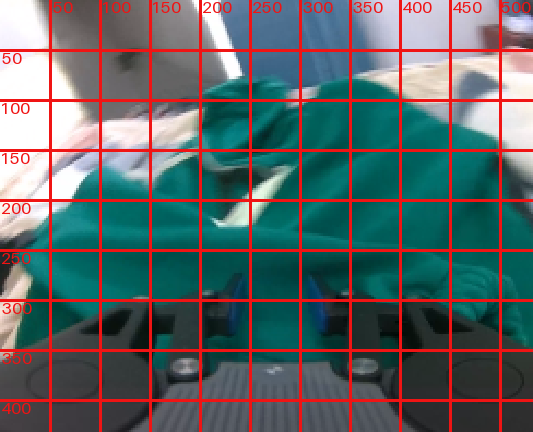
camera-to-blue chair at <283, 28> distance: 1063 mm
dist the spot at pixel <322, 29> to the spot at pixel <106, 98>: 1381 mm
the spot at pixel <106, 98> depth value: 1127 mm
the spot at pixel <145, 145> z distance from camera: 697 mm
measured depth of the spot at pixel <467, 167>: 205 mm
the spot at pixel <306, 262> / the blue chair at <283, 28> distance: 1205 mm
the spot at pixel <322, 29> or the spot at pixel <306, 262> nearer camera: The spot at pixel <306, 262>
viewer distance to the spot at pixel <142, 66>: 1257 mm
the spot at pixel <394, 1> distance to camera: 1507 mm
